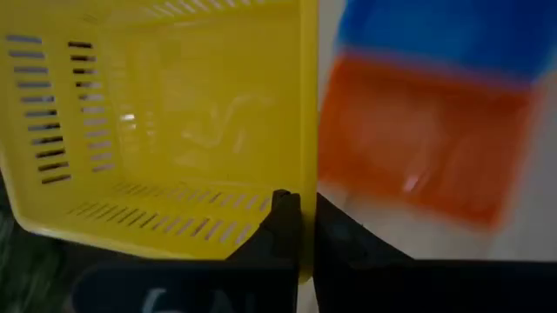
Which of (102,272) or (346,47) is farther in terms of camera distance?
(346,47)

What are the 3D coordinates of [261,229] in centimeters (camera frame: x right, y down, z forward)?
(-0.5, 1.8, 7.4)

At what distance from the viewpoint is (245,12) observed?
159mm

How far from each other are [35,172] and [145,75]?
8.4 centimetres

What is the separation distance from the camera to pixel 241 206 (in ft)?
0.504

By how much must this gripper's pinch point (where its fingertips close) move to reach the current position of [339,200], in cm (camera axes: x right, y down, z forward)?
(5.1, 2.2, 18.1)

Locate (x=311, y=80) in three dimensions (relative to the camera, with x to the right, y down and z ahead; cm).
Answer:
(0.9, -2.3, 8.2)

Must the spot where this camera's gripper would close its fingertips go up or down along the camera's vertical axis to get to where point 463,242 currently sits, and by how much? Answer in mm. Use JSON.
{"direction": "down", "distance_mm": 58}

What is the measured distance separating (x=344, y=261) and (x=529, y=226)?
0.919ft

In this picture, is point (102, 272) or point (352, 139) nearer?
point (102, 272)

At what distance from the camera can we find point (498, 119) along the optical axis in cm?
23.3

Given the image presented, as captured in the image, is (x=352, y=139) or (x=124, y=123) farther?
(x=352, y=139)

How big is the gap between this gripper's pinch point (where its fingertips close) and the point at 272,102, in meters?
0.077

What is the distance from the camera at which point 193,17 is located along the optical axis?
0.168 meters

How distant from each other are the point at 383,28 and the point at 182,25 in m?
0.183

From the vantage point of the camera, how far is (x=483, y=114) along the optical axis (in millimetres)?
238

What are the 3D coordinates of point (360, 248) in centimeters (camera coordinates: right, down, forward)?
(1.8, 2.0, 6.4)

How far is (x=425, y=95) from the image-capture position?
257mm

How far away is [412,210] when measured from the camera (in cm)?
27.3

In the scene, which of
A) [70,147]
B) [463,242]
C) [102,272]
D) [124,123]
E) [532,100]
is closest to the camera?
[102,272]

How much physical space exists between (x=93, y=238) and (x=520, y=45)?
324 millimetres

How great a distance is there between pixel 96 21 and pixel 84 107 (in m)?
0.056

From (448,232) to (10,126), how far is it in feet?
1.086

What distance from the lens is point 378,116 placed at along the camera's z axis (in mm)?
275

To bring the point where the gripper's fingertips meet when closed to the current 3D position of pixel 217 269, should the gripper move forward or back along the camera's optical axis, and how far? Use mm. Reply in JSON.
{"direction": "back", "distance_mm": 74}

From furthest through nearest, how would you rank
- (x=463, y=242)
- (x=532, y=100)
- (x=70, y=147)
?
1. (x=463, y=242)
2. (x=532, y=100)
3. (x=70, y=147)

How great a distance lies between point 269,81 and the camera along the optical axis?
16.2 centimetres
